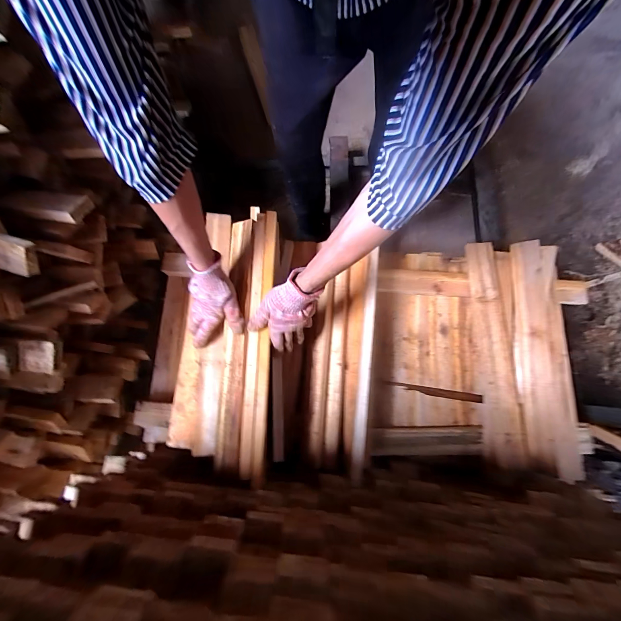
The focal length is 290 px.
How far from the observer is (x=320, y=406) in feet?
1.99

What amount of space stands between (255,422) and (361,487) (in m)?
0.23

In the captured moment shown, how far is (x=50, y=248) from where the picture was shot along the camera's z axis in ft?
1.54

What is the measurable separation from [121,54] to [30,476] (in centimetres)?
70.0

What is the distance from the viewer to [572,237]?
1.01 metres

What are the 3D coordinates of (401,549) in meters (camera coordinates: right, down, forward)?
(0.119, 0.313, 0.374)

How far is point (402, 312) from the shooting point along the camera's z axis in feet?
2.34

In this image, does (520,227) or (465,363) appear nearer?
(465,363)

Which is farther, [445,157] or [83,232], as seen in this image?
[83,232]

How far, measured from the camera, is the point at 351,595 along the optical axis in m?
0.28

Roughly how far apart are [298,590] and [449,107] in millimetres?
445

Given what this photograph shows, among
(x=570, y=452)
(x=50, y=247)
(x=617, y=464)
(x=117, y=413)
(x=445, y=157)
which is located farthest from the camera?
(x=617, y=464)

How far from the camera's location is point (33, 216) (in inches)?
18.87

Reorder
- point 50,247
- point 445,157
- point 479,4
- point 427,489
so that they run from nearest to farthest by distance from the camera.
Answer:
point 479,4 → point 445,157 → point 50,247 → point 427,489

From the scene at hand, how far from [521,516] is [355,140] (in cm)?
113.6

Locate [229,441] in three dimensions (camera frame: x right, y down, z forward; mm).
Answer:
(-145, 234, 510)

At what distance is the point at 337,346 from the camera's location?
63.9 cm

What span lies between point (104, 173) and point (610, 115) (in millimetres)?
1785

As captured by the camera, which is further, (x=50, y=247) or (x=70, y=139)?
(x=70, y=139)

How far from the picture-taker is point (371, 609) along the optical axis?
10.65 inches

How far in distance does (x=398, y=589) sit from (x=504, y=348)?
1.632 feet

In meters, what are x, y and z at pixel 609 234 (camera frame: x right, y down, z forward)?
(1.057, -0.269, 1.009)

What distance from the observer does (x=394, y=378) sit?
0.68 m
